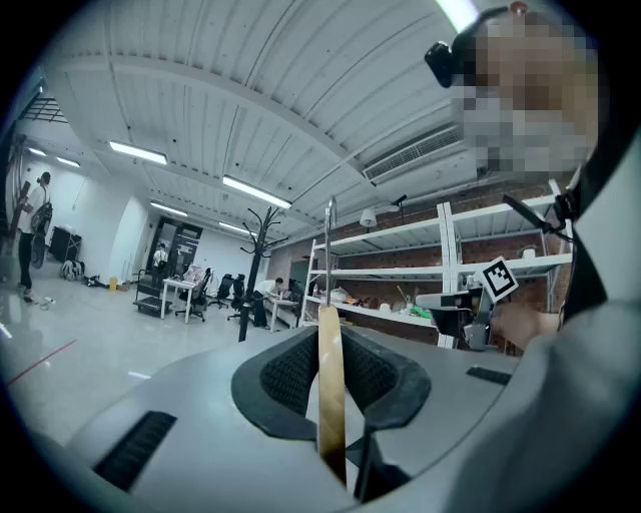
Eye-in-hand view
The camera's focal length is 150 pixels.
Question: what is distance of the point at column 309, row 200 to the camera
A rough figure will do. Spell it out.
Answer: Three hundred six centimetres.

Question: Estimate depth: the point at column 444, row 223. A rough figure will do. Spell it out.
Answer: One hundred five centimetres.

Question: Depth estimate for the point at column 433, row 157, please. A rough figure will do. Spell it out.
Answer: One hundred twenty-nine centimetres.

